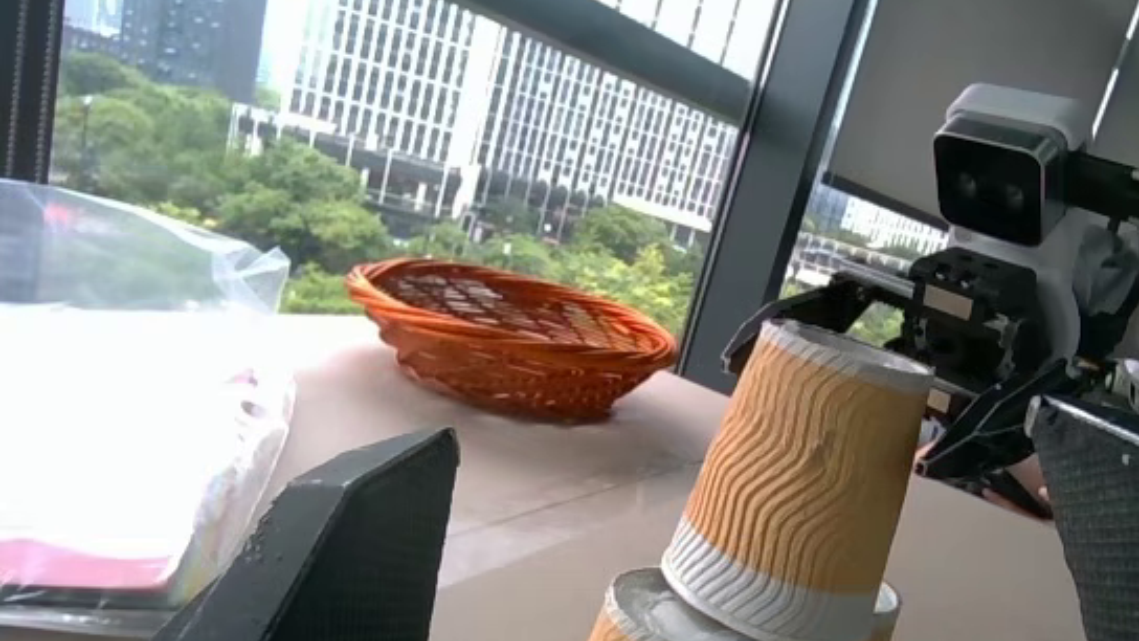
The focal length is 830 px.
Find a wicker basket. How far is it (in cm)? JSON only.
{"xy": [505, 342], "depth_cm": 55.1}
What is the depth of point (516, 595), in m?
0.377
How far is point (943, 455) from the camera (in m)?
0.247
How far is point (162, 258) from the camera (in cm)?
50.3
